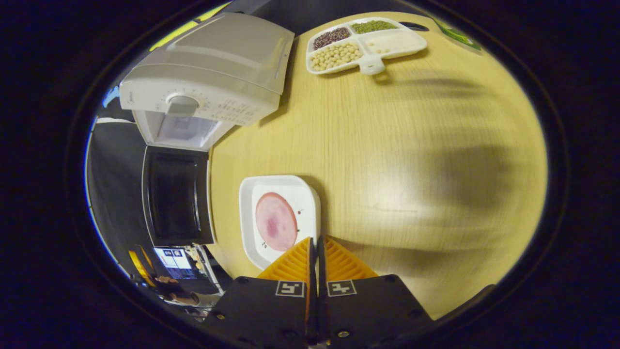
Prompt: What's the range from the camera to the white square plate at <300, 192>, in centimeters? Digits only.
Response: 16

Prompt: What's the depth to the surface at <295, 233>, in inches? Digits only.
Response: 6

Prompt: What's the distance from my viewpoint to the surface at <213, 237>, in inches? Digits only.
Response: 17

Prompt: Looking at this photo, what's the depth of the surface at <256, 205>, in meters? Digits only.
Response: 0.21

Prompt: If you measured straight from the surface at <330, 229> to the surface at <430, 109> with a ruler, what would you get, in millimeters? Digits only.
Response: 150

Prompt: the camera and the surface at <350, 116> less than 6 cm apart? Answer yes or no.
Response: no

